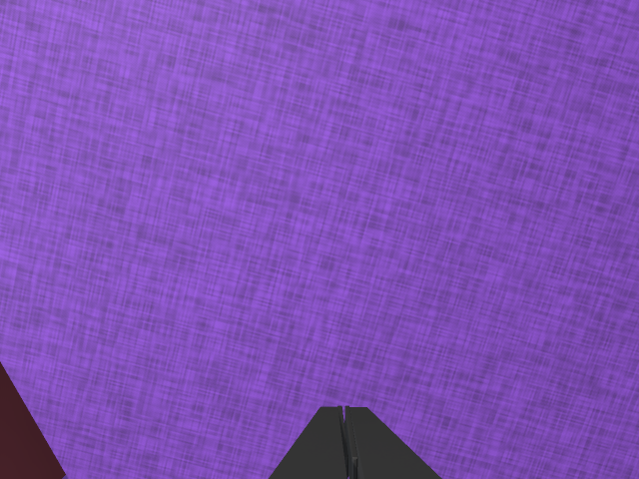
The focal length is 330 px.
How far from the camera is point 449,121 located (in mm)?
129

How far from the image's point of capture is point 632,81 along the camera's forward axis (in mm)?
127

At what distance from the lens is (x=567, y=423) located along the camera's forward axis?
141 mm

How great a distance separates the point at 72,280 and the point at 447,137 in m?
0.161

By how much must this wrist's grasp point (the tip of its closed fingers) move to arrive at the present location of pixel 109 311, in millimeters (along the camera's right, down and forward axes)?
(-95, -35, 20)

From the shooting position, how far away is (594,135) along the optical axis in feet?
0.423

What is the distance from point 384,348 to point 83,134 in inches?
5.81

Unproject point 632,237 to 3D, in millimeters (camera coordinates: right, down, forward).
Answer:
(125, -1, 133)

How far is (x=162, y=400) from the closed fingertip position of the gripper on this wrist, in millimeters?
78

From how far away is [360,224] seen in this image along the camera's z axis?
133 millimetres

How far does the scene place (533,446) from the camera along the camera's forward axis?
14.2 cm

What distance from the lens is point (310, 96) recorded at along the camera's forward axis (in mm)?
128

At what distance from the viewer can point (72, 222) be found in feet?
0.438

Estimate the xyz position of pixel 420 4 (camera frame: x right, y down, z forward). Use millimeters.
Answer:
(38, -88, 125)

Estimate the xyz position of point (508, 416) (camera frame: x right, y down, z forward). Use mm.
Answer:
(80, 75, 141)

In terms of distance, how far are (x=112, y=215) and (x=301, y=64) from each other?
3.74 inches

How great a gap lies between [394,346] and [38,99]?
6.75 inches

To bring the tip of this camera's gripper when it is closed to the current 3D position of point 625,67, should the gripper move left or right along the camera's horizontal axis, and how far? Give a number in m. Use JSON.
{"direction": "right", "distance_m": 0.108}

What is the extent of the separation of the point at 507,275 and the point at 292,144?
101 mm

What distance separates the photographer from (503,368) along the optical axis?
138 mm

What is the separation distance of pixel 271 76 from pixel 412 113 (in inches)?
2.22
